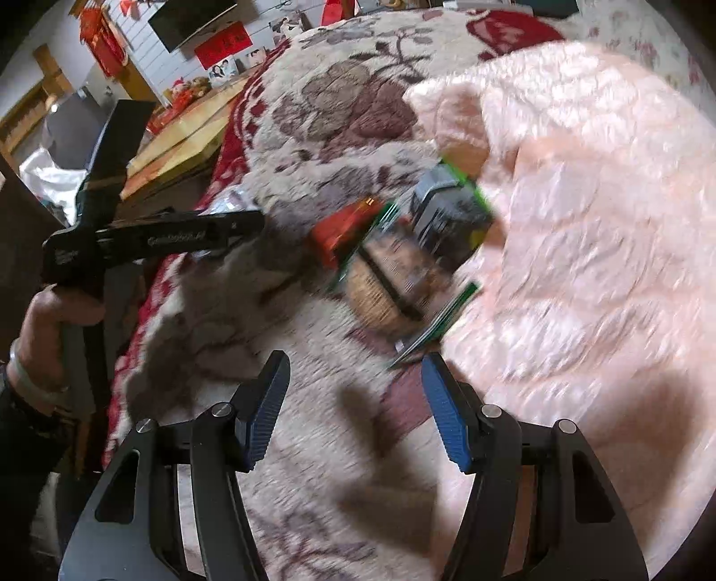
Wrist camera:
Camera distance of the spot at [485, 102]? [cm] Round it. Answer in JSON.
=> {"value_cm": 9}
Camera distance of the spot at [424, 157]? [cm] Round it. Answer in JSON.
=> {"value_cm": 24}
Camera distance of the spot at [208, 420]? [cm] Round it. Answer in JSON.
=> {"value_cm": 7}
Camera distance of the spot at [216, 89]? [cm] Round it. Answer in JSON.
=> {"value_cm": 134}
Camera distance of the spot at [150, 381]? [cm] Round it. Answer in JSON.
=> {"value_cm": 18}
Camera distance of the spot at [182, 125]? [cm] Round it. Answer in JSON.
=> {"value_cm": 71}
